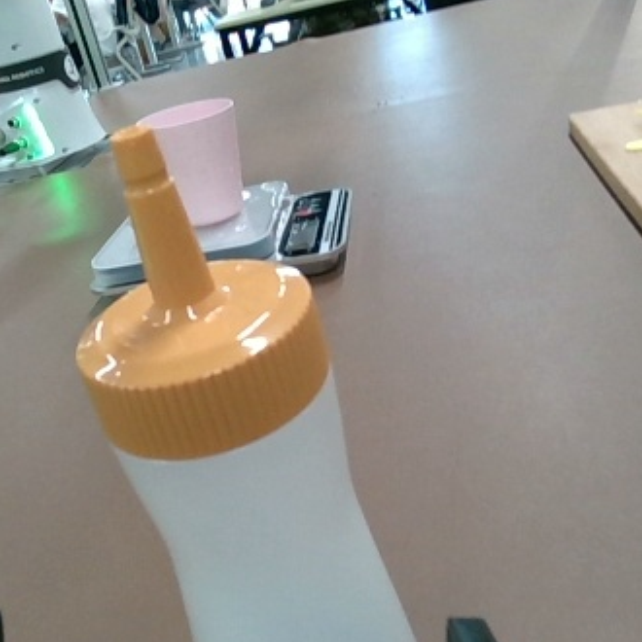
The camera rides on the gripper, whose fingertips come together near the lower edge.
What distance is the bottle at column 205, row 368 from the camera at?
Its depth is about 14.1 centimeters.
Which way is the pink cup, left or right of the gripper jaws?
The answer is left.
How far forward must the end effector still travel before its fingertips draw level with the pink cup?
About 40.8 centimeters, forward only.
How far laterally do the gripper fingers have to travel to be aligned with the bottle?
0.4 centimeters left.
